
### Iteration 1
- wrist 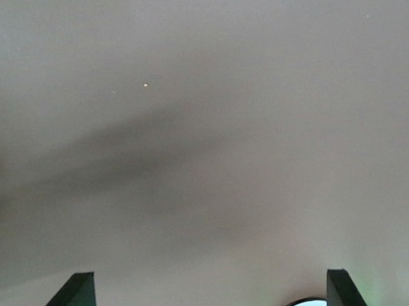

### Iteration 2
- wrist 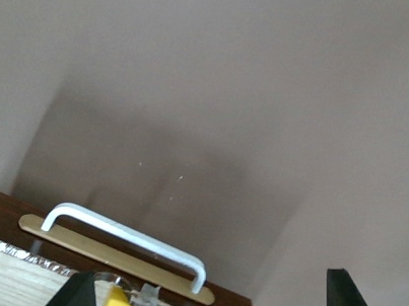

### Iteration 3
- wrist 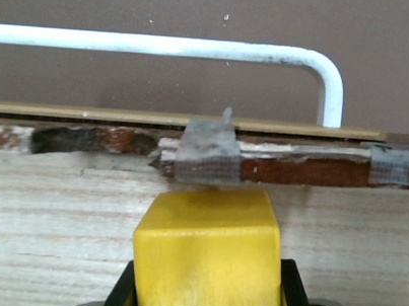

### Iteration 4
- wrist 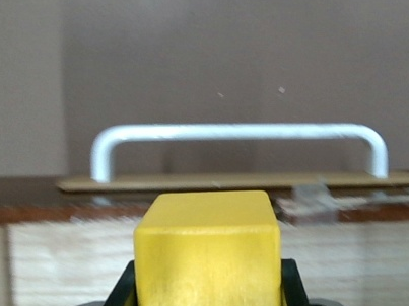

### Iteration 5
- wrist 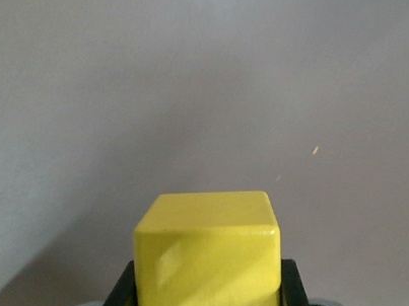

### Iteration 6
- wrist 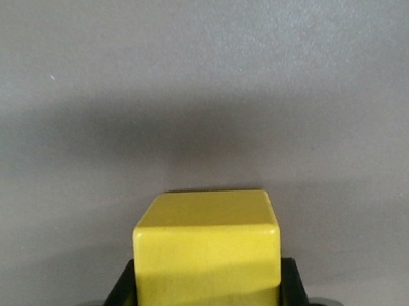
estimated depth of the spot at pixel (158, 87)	172 millimeters.
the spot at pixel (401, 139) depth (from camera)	169 millimeters.
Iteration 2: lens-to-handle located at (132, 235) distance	385 millimeters.
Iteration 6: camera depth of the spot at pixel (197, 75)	170 millimeters.
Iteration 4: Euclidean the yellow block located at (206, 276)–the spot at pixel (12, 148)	289 millimeters.
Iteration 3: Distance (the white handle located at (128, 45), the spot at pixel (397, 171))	104 millimeters.
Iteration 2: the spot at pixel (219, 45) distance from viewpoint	475 millimeters.
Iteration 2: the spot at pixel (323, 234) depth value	563 millimeters.
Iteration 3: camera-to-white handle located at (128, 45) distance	149 millimeters.
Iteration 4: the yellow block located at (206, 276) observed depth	137 millimeters.
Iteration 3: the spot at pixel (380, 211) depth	178 millimeters.
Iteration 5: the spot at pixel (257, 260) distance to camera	138 millimeters.
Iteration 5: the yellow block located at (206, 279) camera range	140 millimeters.
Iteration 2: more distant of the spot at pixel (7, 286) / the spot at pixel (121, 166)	The spot at pixel (121, 166).
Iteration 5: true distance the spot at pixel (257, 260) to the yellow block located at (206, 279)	19 millimeters.
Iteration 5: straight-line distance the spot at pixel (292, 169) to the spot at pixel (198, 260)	258 millimeters.
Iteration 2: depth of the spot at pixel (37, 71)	477 millimeters.
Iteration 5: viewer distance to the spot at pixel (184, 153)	371 millimeters.
